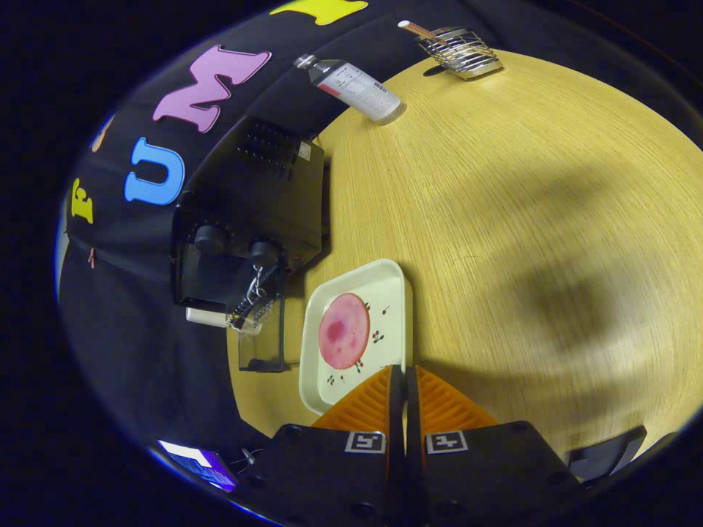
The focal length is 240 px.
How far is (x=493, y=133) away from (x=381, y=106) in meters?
0.189

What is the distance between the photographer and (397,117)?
28.1 centimetres

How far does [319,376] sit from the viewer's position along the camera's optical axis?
0.233m

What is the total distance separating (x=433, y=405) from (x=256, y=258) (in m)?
0.235

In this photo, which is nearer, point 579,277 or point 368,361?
point 579,277

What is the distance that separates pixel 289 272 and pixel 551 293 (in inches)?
11.65

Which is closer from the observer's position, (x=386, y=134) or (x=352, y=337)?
(x=352, y=337)

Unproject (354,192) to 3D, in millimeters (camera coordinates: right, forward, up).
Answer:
(0, 297, 104)

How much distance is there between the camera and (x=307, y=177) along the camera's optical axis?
31.7 centimetres

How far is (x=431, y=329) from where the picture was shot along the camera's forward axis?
15.9cm

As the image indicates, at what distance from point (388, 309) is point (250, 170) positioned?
237 millimetres

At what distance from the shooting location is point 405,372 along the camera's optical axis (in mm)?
133

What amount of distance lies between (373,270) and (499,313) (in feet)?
0.352

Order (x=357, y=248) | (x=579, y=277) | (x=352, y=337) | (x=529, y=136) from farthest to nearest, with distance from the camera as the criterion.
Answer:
(x=357, y=248) → (x=352, y=337) → (x=529, y=136) → (x=579, y=277)

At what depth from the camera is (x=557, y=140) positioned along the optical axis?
10.6 cm

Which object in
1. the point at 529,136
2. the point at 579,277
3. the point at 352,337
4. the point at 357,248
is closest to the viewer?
the point at 579,277

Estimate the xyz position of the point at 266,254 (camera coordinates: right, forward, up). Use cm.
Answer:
(-9.5, 25.3, 1.2)

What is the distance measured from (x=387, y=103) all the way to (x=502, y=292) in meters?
0.320

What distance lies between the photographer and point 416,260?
0.616 feet

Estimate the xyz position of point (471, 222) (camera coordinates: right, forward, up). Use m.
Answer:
(0.085, 0.156, 0.035)

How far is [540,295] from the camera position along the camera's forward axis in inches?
4.11

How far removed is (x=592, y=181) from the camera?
8.4 cm

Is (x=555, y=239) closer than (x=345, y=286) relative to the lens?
Yes
